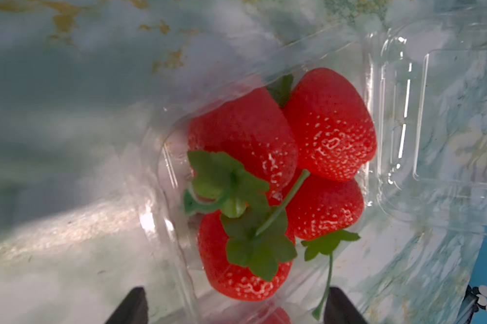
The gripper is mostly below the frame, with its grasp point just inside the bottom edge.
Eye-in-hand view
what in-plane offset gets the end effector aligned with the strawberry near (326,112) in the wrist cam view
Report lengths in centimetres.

Right by 3.7 cm, up by 3.3 cm

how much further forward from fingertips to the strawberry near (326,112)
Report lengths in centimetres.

Approx. 5.2 cm

